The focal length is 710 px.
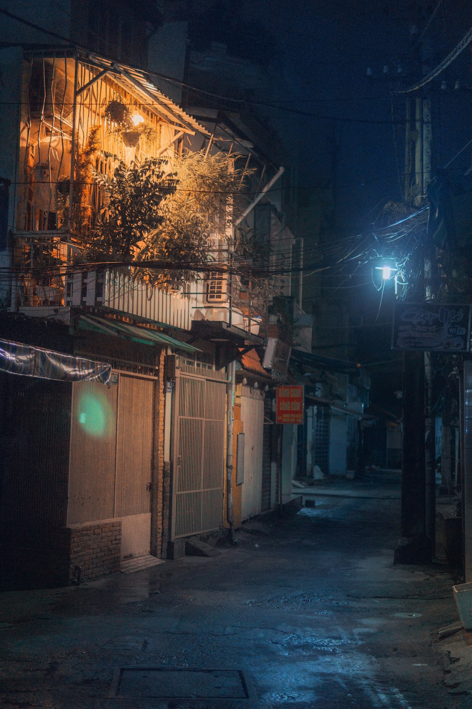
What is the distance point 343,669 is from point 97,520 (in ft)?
19.9

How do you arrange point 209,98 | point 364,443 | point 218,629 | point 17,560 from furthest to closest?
point 364,443, point 209,98, point 17,560, point 218,629

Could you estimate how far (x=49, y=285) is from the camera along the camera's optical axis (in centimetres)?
1190

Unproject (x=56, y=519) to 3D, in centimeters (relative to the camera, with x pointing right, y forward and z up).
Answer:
(-294, 1162, -271)

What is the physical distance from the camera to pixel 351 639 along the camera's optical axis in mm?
8875

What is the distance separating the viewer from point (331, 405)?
3148 centimetres

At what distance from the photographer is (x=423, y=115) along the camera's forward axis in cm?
1465

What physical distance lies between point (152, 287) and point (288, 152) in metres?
18.4

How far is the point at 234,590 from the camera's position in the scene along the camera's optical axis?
1172 centimetres

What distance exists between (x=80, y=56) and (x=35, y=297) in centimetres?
416

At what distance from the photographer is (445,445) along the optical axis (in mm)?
28694

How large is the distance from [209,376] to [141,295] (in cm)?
403

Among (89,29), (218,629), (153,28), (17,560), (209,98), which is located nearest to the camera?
(218,629)

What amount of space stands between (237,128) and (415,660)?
13.7 meters

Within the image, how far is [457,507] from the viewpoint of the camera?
14076 mm

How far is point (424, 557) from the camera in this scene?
567 inches

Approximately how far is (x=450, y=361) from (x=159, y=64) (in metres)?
10.5

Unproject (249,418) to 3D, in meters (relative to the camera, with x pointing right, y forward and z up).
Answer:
(0.38, 20.46, -1.84)

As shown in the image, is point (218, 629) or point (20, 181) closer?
point (218, 629)

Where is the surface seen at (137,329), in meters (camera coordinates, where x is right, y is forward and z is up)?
(-1.83, 13.15, 0.47)

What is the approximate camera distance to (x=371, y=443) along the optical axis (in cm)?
5659

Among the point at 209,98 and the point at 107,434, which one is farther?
the point at 209,98
